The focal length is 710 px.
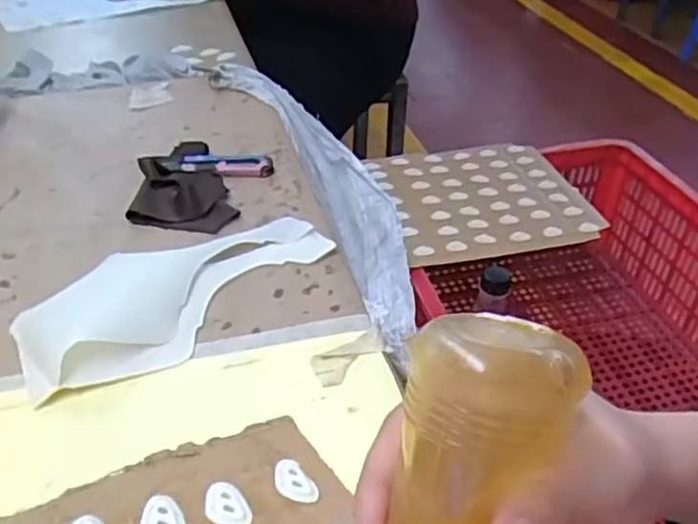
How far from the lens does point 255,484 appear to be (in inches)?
12.54

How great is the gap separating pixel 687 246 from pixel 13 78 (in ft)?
2.69

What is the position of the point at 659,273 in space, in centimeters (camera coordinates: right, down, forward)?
(43.3, 1.7, 99.7)

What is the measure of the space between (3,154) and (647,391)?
0.76m

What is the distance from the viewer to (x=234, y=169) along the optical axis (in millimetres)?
537

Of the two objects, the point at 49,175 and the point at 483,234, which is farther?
the point at 483,234

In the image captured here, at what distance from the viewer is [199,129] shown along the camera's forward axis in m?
0.60

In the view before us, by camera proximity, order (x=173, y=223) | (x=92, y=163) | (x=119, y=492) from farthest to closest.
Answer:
(x=92, y=163), (x=173, y=223), (x=119, y=492)

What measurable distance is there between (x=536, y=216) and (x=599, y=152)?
0.733 ft

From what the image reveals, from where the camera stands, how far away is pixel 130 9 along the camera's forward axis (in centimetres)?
95.9

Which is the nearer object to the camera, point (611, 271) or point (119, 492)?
point (119, 492)

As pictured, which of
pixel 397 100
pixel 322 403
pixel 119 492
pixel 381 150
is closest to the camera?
pixel 119 492

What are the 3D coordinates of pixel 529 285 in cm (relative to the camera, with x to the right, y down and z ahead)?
(26.6, 3.5, 105.5)

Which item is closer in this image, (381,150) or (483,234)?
(483,234)

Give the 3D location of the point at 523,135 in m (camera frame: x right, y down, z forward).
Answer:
(0.625, -0.454, 2.561)

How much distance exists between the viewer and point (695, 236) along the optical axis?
35.99 inches

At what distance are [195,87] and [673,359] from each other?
2.247ft

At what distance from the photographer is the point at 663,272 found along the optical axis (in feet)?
3.25

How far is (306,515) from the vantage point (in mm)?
308

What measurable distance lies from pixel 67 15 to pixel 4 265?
606mm

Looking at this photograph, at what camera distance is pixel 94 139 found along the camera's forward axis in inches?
23.17

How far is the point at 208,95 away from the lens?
2.098 ft

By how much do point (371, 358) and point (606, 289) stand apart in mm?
748
